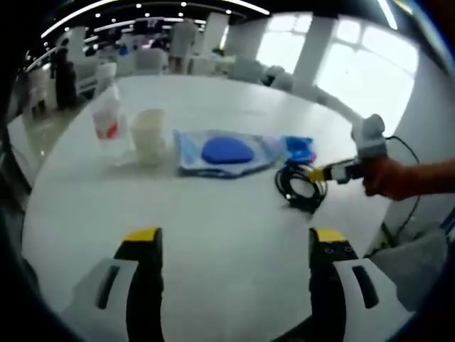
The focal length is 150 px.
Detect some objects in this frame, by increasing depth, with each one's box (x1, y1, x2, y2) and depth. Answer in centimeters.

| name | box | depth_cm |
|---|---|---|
| white paper cup | [130, 109, 166, 165] | 19.4 |
| blue wet wipes pack | [174, 130, 282, 179] | 28.5 |
| coiled black cable | [274, 160, 328, 214] | 32.3 |

